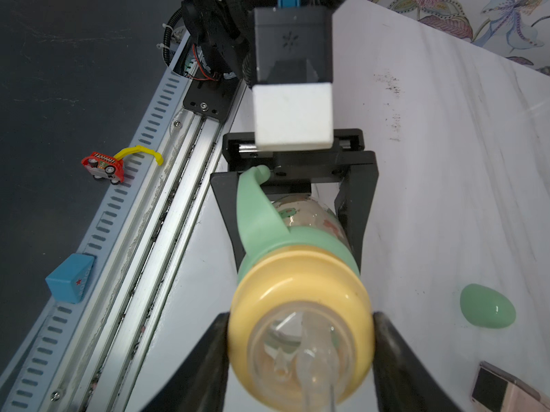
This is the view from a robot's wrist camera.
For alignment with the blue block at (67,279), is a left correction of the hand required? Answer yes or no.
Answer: yes
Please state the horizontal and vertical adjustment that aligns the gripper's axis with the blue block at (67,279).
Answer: Shift 27.7cm left and 11.6cm down.
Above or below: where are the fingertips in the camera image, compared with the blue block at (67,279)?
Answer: In the camera image, the fingertips are below the blue block at (67,279).
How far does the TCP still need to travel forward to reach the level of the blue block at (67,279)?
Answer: Estimated 13.9cm.
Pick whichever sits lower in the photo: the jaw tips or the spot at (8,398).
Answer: In the photo, the spot at (8,398) appears lower than the jaw tips.
